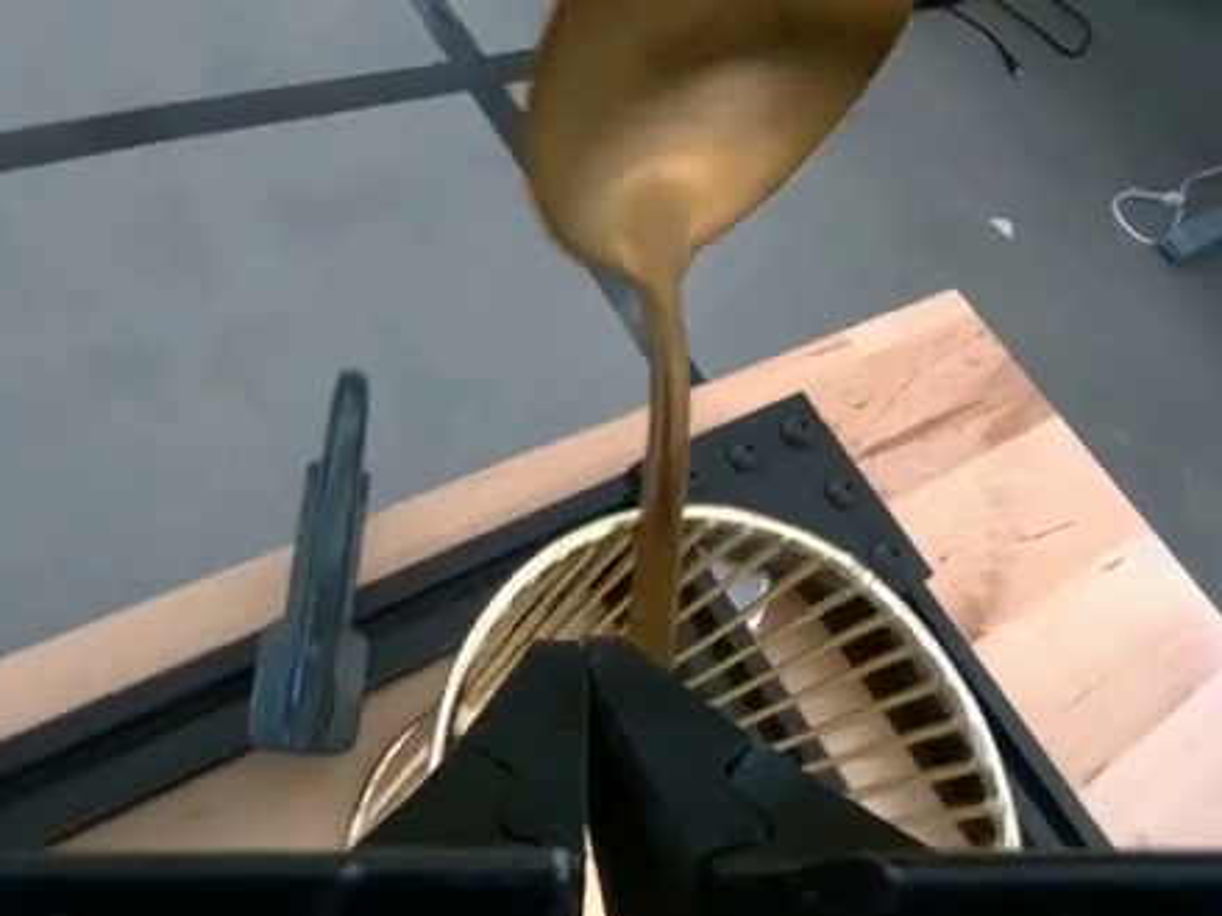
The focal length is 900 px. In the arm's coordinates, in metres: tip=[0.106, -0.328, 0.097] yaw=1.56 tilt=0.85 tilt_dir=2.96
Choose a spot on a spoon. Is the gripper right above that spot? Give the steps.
Spoon: at (694, 126)
Going straight down, the gripper lands at: (456, 807)
Offset right in the picture ≈ 0.003 m
Offset up in the picture ≈ 0.051 m
Picture right, in the arm's axes = (cos(yaw), sin(yaw)) = (cos(1.56), sin(1.56)) = (0.011, 1.000)
Picture up, in the arm's axes = (-sin(yaw), cos(yaw)) = (-1.000, 0.011)
Move = offset right × picture right + offset up × picture up = 0.003 × (0.011, 1.000) + 0.051 × (-1.000, 0.011) = (-0.051, 0.004) m
Target = tip + move = (0.106, -0.328) + (-0.051, 0.004) = (0.055, -0.324) m
Distance to move = √((-0.051)² + 0.004²) = 0.051 m
Lined up (within 0.02 m)? 0.051 ≥ 0.02, so no
